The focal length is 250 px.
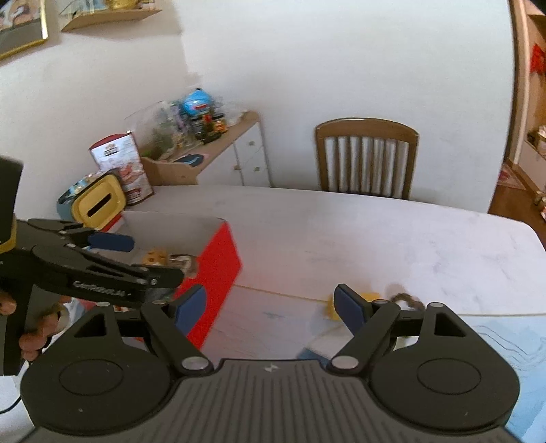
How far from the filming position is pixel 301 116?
112.0cm

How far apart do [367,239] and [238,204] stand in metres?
0.319

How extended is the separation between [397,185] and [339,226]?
2.386ft

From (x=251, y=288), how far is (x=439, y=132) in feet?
3.558

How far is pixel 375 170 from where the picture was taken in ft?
3.541

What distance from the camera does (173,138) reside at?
943 millimetres

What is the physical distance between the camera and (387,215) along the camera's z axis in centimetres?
50.1

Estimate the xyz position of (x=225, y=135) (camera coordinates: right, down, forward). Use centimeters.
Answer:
(-19.0, -39.0, 102.1)

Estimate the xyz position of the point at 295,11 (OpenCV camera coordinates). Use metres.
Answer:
(0.105, -0.919, 0.793)

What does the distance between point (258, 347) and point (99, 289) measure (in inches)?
10.06

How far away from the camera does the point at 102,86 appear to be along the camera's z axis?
0.676m

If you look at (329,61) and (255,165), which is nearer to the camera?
(329,61)

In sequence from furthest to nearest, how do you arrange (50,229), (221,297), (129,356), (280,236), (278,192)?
(278,192), (280,236), (221,297), (50,229), (129,356)

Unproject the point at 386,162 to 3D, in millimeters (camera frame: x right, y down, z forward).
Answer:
(510, -289, 1015)

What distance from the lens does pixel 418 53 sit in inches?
29.15

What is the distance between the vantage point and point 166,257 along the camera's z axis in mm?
466

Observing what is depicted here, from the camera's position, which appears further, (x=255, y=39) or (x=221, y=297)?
(x=255, y=39)

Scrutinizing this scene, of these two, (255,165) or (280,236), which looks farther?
(255,165)

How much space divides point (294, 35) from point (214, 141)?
59.3 cm

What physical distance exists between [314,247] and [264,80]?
0.934 m

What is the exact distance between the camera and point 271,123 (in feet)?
3.898

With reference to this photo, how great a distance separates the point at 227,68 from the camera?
3.460 feet

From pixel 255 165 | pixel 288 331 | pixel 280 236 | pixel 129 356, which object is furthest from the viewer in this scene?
pixel 255 165
